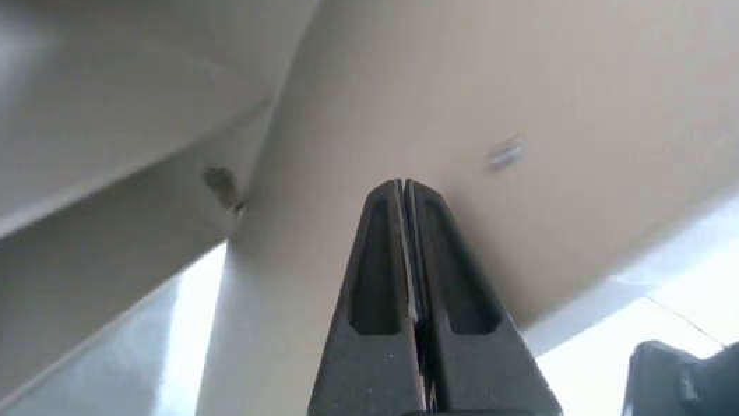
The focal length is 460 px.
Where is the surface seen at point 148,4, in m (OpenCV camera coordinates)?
(-0.247, -0.227, 0.512)

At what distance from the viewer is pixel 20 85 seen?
1.219 feet

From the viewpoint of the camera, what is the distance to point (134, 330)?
66.8 cm

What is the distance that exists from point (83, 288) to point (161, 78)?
0.292 metres

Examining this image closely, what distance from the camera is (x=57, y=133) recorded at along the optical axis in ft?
1.191

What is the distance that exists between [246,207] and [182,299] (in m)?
0.251

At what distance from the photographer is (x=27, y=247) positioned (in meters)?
0.554

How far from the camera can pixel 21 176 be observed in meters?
0.329

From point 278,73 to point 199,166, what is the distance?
203mm

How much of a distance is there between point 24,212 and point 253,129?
0.854 feet

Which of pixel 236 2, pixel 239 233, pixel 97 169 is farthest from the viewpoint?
pixel 239 233

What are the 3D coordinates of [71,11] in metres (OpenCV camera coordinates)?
(-0.294, -0.194, 0.451)

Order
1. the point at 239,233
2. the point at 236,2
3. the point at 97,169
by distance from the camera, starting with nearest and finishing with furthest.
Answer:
the point at 97,169, the point at 236,2, the point at 239,233

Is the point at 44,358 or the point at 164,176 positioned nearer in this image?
the point at 44,358

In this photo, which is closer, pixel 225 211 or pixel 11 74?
pixel 11 74

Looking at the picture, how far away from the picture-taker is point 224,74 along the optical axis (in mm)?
494

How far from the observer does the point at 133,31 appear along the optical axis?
47.3 centimetres

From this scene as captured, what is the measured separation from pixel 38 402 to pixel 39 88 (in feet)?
1.364

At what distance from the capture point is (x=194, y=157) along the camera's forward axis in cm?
60.7

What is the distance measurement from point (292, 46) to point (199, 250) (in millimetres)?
345

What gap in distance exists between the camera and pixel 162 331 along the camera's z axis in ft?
2.247

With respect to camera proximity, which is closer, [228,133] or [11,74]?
[11,74]

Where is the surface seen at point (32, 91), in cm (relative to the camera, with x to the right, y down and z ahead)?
(-27.7, -9.6, 37.4)
